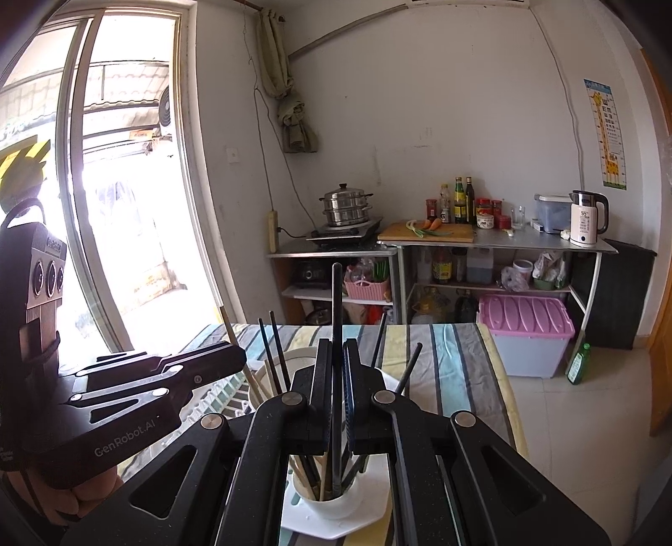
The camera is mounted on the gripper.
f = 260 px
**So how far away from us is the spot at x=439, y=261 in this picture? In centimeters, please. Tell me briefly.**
The spot at x=439, y=261 is at a depth of 133.4 centimeters.

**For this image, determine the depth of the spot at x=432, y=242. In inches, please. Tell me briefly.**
Along the camera's viewing axis, the spot at x=432, y=242 is 39.5 inches out.

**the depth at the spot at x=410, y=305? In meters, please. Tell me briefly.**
The range from the camera to the spot at x=410, y=305 is 1.334 meters.

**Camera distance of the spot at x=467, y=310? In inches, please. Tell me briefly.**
Looking through the camera, the spot at x=467, y=310 is about 53.0 inches away.

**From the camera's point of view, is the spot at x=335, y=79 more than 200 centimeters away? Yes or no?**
no

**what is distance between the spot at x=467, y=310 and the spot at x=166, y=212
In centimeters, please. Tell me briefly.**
A string stretched from the spot at x=467, y=310 to the spot at x=166, y=212 would measure 305.0 centimeters.

